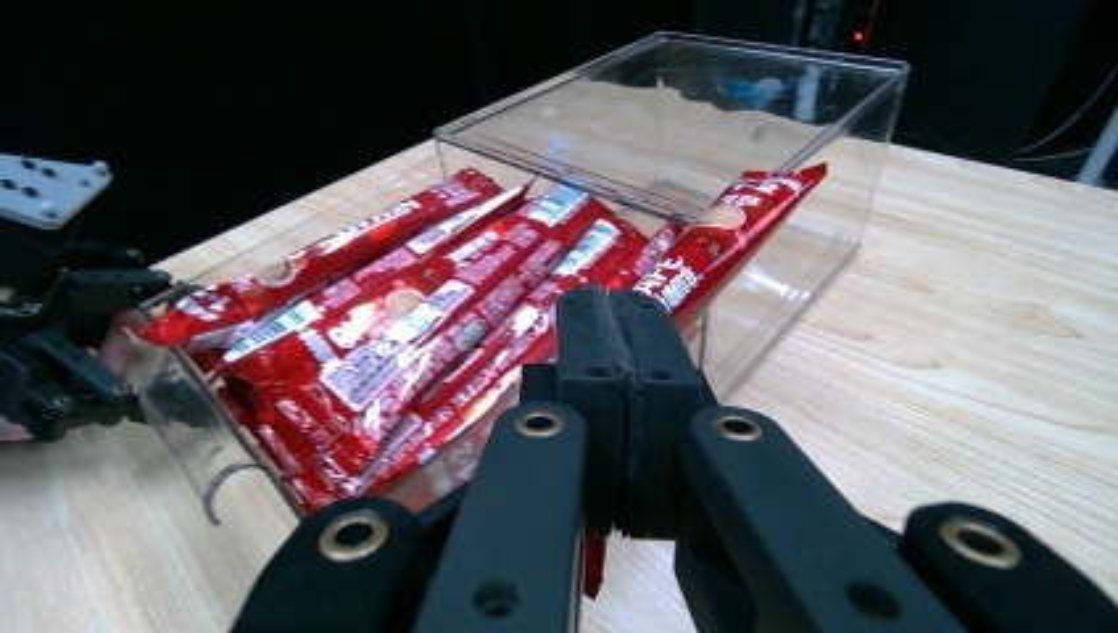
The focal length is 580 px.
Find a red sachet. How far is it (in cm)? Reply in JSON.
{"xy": [212, 317], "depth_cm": 19.5}
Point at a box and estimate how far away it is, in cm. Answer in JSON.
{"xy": [684, 112], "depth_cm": 39.8}
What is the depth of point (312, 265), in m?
0.212
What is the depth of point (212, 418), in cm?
16.9
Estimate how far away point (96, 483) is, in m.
0.275
